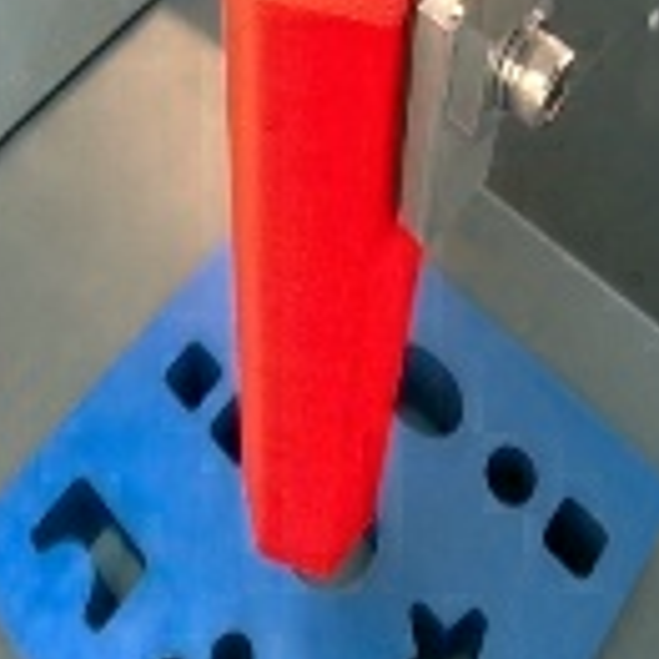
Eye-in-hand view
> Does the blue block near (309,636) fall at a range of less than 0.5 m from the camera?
yes
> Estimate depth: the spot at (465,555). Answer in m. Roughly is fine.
0.34
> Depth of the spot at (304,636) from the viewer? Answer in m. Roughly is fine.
0.33
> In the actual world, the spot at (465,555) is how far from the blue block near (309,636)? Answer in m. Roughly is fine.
0.07
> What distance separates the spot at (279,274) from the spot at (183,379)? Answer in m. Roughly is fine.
0.26
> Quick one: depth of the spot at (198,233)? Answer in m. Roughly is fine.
0.48
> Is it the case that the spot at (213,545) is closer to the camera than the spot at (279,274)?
no
